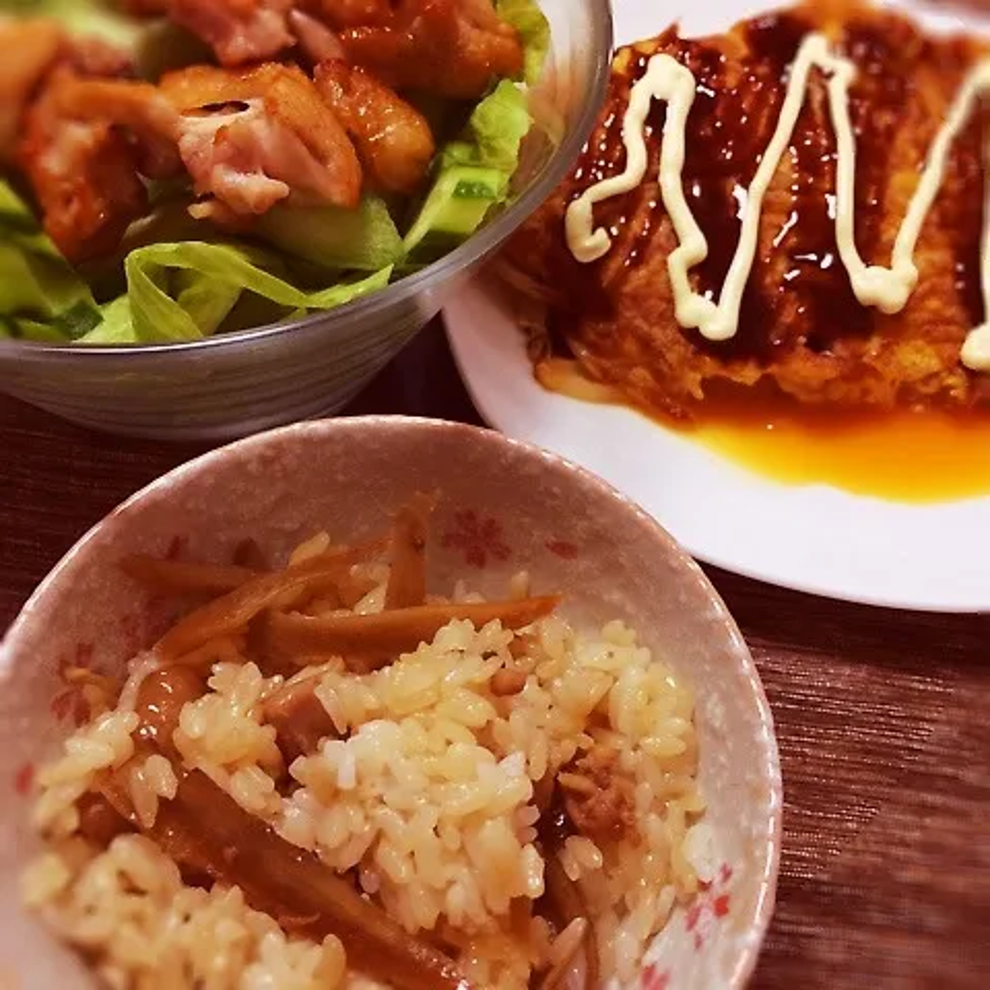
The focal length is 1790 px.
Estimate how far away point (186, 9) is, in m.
0.346
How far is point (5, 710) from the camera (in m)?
0.286
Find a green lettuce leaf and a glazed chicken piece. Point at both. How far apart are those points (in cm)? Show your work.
Green lettuce leaf: pixel (207, 291), depth ≈ 33.7 cm
Glazed chicken piece: pixel (85, 151), depth ≈ 33.4 cm
Offset in the image plane ≈ 3.4 cm
Depth offset = 33.7 - 33.4 = 0.3 cm
Distance = √(offset in the image plane² + depth offset²) = √(3.4² + 0.3²) = 3.4 cm
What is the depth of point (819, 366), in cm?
42.0
